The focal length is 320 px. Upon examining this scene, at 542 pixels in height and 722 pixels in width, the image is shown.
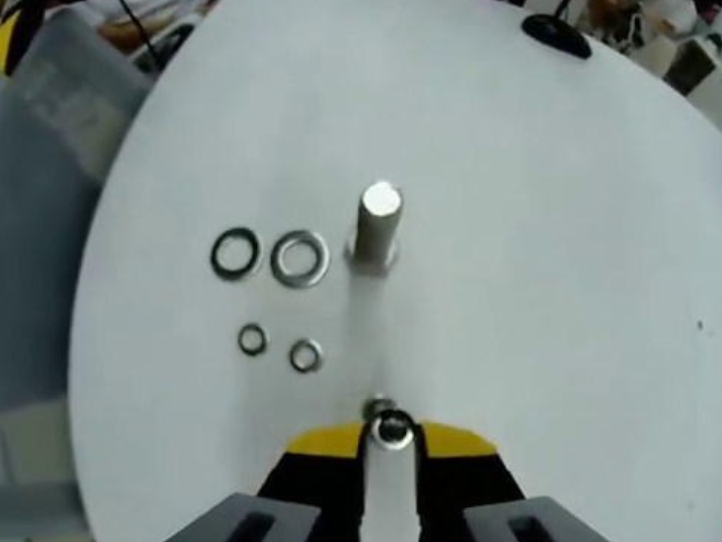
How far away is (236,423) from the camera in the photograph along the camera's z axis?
0.160m

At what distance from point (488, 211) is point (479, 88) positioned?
0.433 feet

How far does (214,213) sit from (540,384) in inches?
9.50

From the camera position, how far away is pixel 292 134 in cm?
21.6

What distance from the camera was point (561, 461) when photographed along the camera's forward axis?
0.156 metres

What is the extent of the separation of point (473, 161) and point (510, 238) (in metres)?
0.063

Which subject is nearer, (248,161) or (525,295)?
(525,295)

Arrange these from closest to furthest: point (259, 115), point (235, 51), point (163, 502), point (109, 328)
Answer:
point (163, 502), point (109, 328), point (259, 115), point (235, 51)

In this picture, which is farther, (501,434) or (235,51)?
(235,51)

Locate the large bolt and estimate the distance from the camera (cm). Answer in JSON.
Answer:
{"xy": [376, 220], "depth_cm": 13.2}

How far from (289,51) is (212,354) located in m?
0.268

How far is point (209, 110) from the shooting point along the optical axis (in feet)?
0.735

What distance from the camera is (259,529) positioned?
0.048m

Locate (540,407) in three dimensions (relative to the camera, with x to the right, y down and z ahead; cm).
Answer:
(11.4, 8.7, 16.7)

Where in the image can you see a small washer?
[394,432]

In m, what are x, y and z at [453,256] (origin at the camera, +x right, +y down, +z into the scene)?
(0.057, -0.009, 0.193)

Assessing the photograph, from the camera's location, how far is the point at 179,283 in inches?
7.19

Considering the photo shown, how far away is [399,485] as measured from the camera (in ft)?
0.502

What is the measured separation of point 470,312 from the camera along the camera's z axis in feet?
0.601
